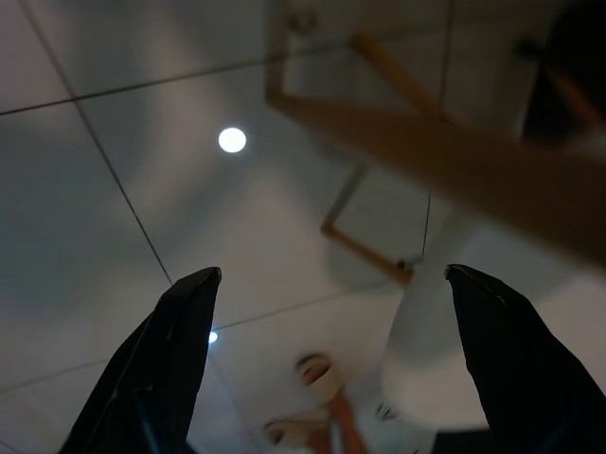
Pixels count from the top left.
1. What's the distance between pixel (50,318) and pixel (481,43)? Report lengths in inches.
Approximately 43in
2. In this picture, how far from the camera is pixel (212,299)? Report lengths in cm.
Approximately 11cm
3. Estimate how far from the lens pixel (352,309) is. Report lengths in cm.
Approximately 102cm
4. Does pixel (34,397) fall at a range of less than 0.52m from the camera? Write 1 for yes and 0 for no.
0
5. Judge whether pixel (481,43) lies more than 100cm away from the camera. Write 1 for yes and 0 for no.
0
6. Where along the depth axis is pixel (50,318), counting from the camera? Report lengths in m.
Approximately 0.83m
